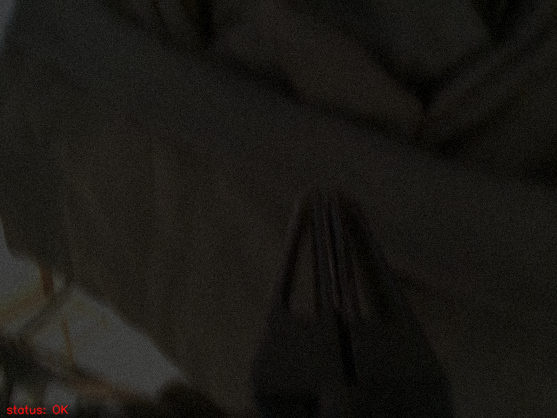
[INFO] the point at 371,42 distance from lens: 19.8cm
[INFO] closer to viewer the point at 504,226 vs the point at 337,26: the point at 504,226
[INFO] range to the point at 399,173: 17.0cm
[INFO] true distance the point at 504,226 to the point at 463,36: 9.3cm
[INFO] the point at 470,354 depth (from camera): 16.8cm
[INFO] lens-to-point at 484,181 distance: 15.5cm
